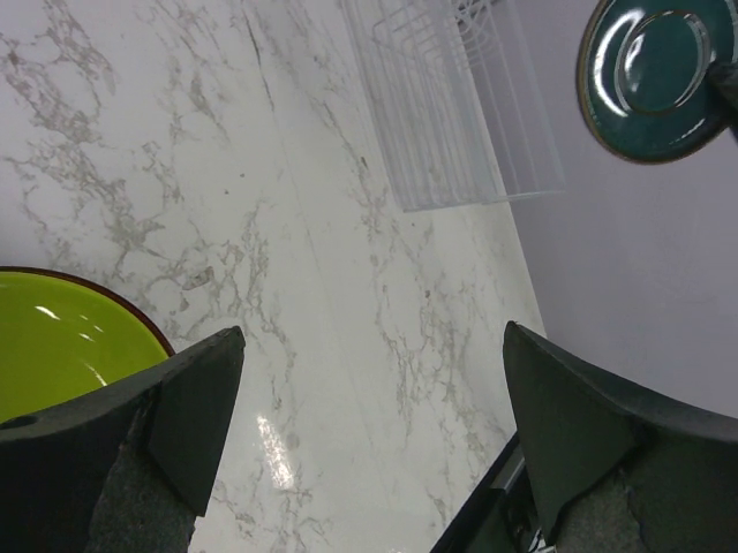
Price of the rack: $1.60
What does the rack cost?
The rack costs $1.60.
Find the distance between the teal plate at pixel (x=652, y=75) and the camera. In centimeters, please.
32.1cm
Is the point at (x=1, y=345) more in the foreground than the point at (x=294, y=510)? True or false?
true
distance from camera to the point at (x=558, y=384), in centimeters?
10.2cm
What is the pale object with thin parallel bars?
A rack
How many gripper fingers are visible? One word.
Two
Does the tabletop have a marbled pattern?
Yes, it does.
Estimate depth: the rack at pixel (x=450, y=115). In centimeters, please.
68.1cm
